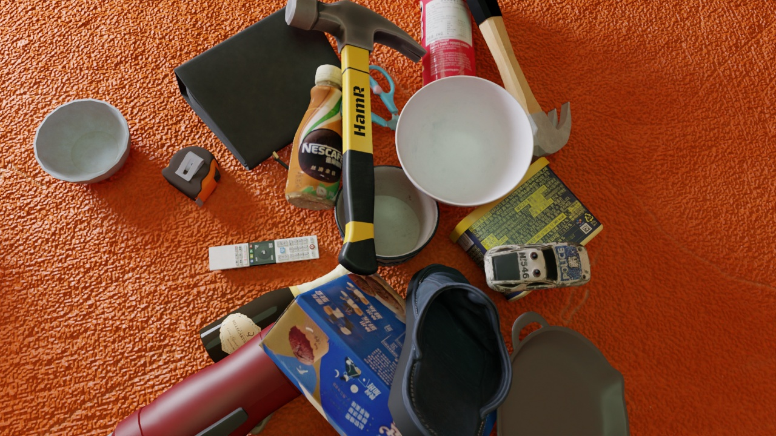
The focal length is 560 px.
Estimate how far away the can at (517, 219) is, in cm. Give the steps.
Edge pixels: (480, 267), (573, 193)
Real size ~ 13.6 cm
Size in pixels = sqrt((573 - 480)**2 + (267 - 193)**2) = 119 px
Distance from the camera = focal length * real size / size in pixels = 560 * 13.6 / 119 = 64.0 cm
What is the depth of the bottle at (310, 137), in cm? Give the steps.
Edge pixels: (331, 64), (309, 209)
Real size ~ 16.8 cm
Size in pixels = sqrt((331 - 309)**2 + (209 - 64)**2) = 147 px
Distance from the camera = focal length * real size / size in pixels = 560 * 16.8 / 147 = 64.0 cm
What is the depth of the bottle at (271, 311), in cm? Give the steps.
Edge pixels: (207, 352), (338, 264)
Real size ~ 17.2 cm
Size in pixels = sqrt((338 - 207)**2 + (352 - 264)**2) = 158 px
Distance from the camera = focal length * real size / size in pixels = 560 * 17.2 / 158 = 61.0 cm
